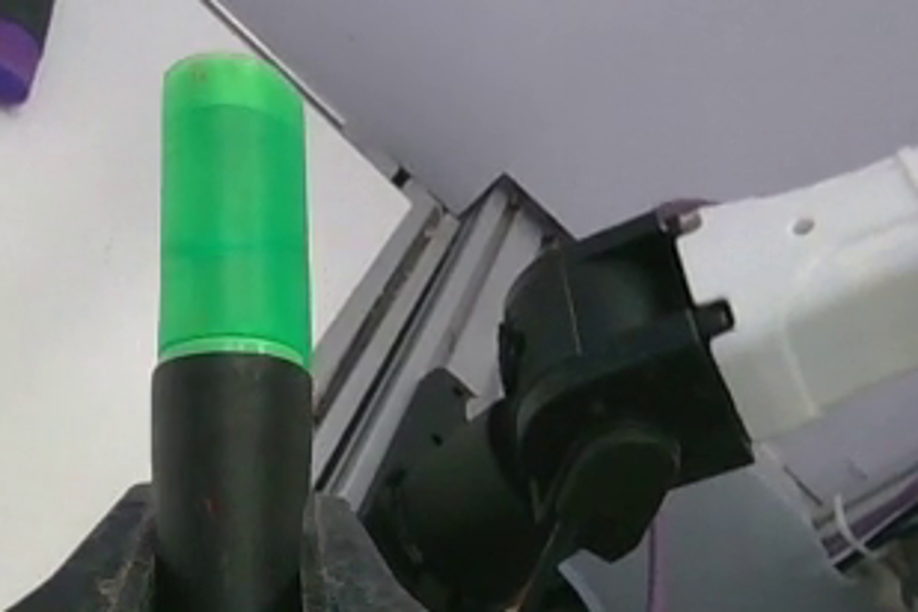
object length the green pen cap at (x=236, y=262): 3 cm
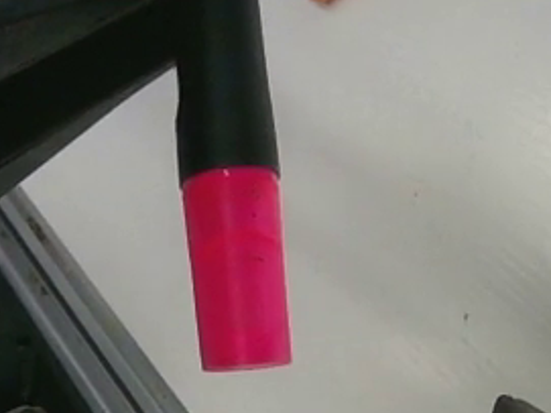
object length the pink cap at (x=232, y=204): 3 cm
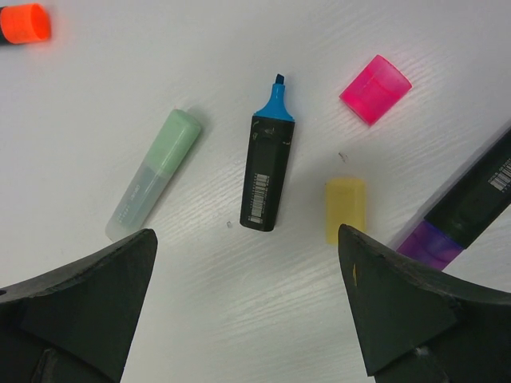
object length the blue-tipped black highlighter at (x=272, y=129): 10 cm
